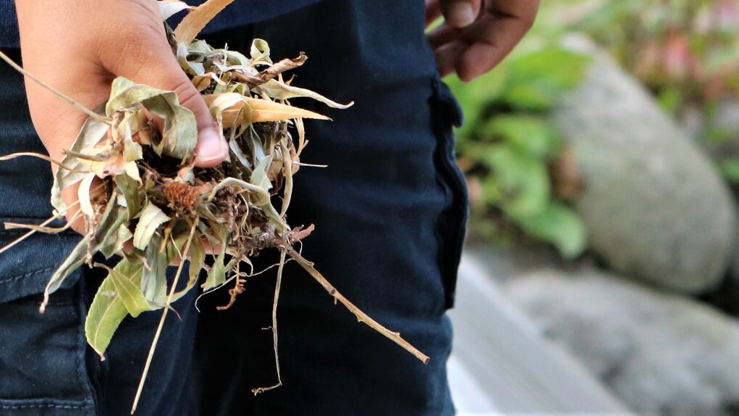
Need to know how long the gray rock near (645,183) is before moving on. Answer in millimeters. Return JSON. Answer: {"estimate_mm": 248}
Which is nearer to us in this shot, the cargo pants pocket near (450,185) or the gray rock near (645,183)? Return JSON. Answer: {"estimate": "cargo pants pocket"}
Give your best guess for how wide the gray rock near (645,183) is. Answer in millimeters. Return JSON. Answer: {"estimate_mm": 130}
